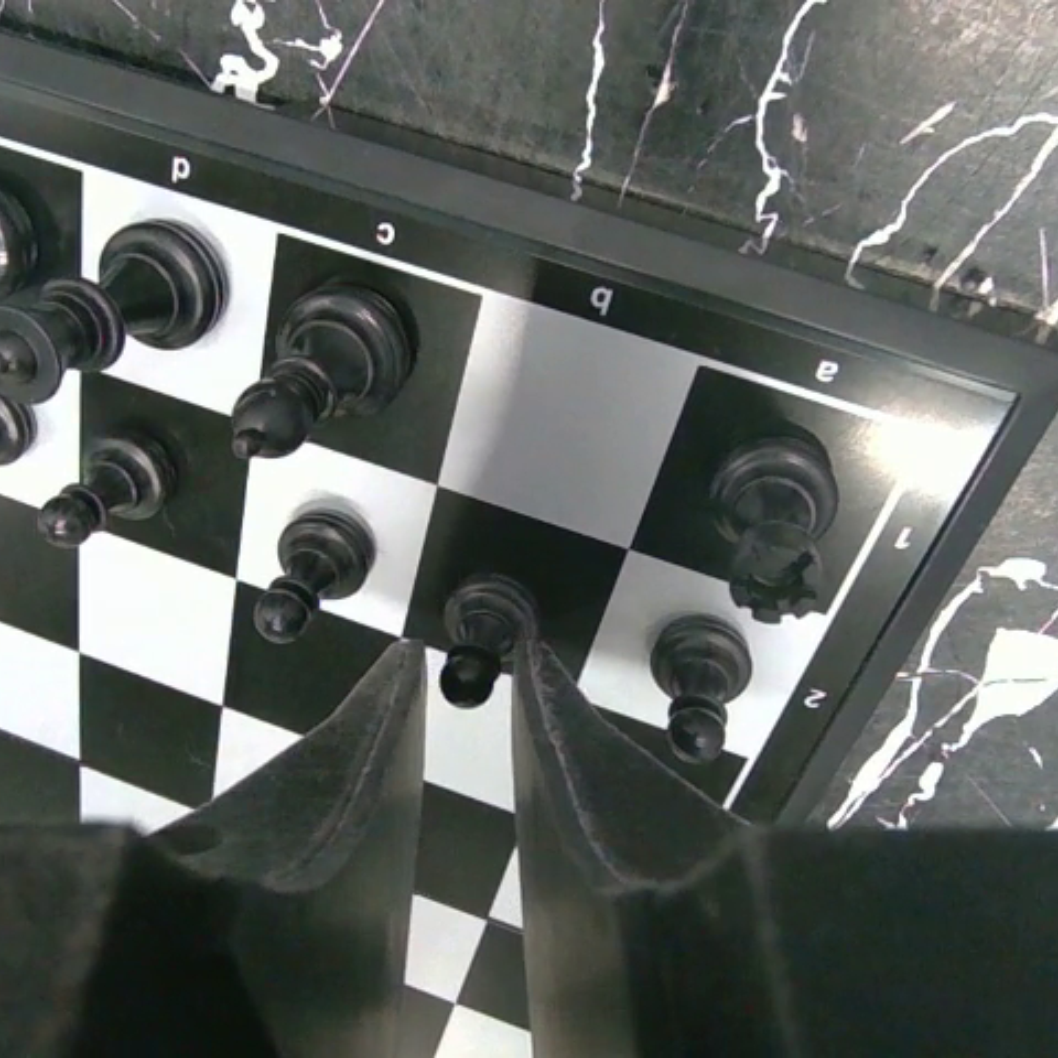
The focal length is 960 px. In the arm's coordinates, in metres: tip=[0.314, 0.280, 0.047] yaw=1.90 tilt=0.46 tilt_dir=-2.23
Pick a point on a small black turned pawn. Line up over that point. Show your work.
Small black turned pawn: pixel (322, 549)
Spot straight below the gripper: (467, 666)
Offset right in the picture ≈ -0.026 m
Offset up in the picture ≈ 0.014 m
Picture right, in the arm's axes = (cos(yaw), sin(yaw)) = (cos(1.90), sin(1.90)) = (-0.323, 0.946)
Picture up, in the arm's axes = (-sin(yaw), cos(yaw)) = (-0.946, -0.323)
Move = offset right * picture right + offset up * picture up = -0.026 * (-0.323, 0.946) + 0.014 * (-0.946, -0.323) = (-0.005, -0.029) m
Goal = tip + move = (0.314, 0.280) + (-0.005, -0.029) = (0.309, 0.251) m
Length of the move = sqrt((-0.005)^2 + (-0.029)^2) = 0.029 m
Lined up before the move (within 0.02 m)? 0.029 >= 0.02, so no
